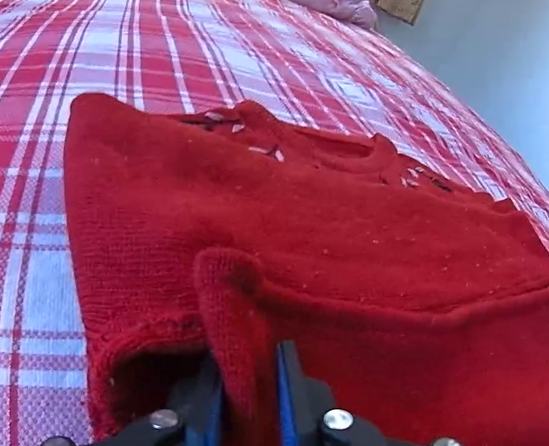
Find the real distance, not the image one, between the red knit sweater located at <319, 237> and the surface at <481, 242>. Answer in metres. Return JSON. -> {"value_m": 0.154}
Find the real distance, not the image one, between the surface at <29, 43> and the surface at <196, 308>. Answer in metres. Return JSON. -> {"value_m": 0.385}
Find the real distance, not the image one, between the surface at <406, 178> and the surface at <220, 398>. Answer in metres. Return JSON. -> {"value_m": 0.278}
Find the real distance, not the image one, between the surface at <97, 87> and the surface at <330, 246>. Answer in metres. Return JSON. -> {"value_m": 0.232}
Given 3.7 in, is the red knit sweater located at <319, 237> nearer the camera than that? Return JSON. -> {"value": false}
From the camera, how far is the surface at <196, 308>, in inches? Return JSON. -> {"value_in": 4.4}
